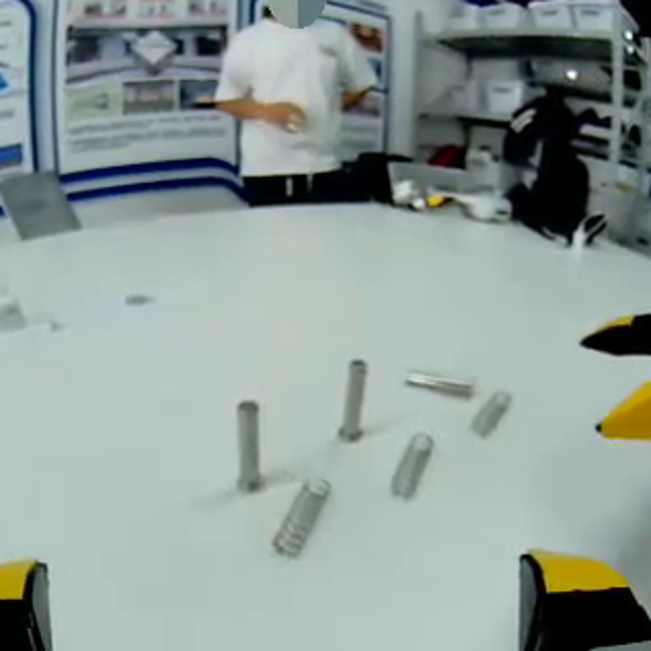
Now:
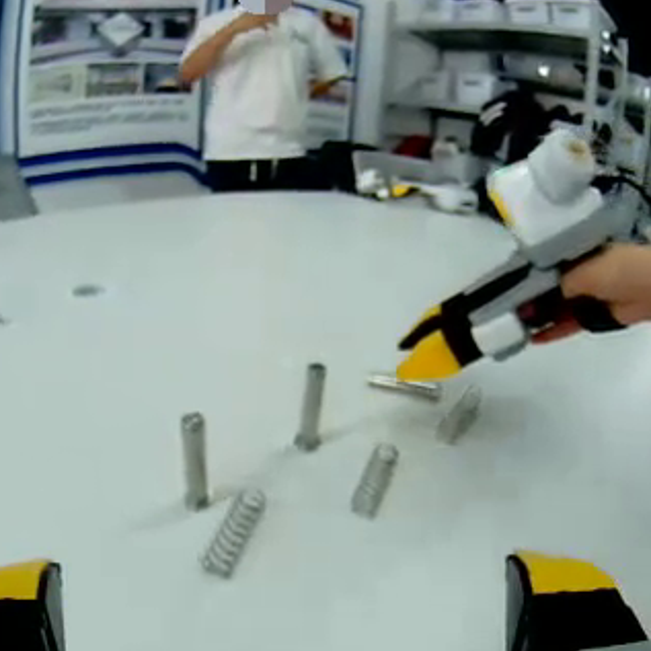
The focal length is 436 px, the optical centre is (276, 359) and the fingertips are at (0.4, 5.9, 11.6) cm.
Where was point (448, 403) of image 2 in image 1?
[481, 400]
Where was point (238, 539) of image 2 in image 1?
[304, 524]
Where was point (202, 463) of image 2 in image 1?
[255, 447]
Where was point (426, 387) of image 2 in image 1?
[460, 384]
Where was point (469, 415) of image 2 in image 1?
[500, 411]
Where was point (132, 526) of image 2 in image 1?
[190, 507]
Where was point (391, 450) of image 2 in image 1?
[427, 440]
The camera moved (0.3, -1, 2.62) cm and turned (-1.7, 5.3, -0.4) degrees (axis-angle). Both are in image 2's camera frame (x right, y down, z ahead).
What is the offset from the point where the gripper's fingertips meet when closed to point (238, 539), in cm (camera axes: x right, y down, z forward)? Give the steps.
Match in image 1: (304, 524)
Lens distortion: too large to triangulate
Depth by eye: about 21.1 cm
Right of the camera: about -2.0 cm
Down from the camera: about 9.3 cm
Offset = (right, down, depth) - fingertips = (-2.0, 9.3, 21.1) - (0.4, 5.9, 11.6) = (-2.4, 3.4, 9.5) cm
Between the fingers? no
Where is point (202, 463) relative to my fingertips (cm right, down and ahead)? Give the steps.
Match in image 1: (255, 447)
Lens distortion: small
Corrected for the turn = (255, 447) rotated by (1.7, -5.3, 0.4) degrees = (214, 434)
Parallax in y = 434 - 463 = -29 px
Pixels from centre = 434 - 359 = 75 px
Depth = (focal length * move down - pixels from centre * move ahead) / parallax = (436 * (-1) - 75 * 2.62) / (-29) = (-436 - 196.5) / (-29) = -632.5 / (-29) = 21.8 cm
Right of the camera: about -3.8 cm
Down from the camera: about 5.4 cm
Offset = (right, down, depth) - fingertips = (-3.8, 5.4, 21.8) - (0.4, 5.9, 11.6) = (-4.2, -0.5, 10.2) cm
Between the fingers? no
